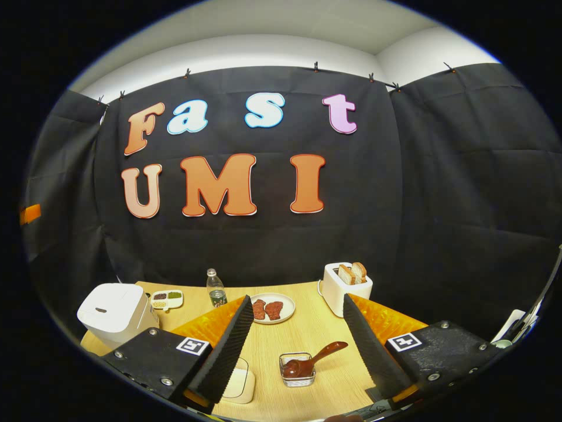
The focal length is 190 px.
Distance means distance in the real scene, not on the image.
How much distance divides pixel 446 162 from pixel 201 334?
3.249ft

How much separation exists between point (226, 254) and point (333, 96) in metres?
1.095

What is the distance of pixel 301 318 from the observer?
1.826 ft

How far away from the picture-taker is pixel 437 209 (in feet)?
2.077

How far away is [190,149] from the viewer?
0.788 metres

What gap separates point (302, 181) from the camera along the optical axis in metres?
0.856

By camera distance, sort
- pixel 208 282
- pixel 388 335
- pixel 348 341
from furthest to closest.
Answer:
pixel 208 282 > pixel 348 341 > pixel 388 335

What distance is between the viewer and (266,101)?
0.788m

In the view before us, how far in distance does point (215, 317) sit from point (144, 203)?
97.9 cm

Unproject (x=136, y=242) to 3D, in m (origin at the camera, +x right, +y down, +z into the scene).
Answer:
(-0.834, 0.197, 0.817)

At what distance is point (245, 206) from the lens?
0.844 metres

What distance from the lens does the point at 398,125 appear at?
0.853 meters

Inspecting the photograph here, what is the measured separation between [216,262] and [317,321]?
1.890ft

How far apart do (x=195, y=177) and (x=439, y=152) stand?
1.167 m

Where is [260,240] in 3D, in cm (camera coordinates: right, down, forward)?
(-9.6, 15.5, 87.5)

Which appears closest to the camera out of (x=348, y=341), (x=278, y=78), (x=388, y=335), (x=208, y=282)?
(x=388, y=335)

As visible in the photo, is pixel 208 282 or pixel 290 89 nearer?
pixel 208 282

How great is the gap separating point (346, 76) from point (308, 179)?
81.7cm

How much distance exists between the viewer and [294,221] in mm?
880

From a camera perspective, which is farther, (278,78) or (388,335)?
(278,78)

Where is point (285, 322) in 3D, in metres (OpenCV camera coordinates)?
(0.007, 0.432, 0.541)

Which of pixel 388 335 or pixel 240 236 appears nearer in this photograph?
pixel 388 335

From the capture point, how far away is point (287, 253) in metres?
0.897
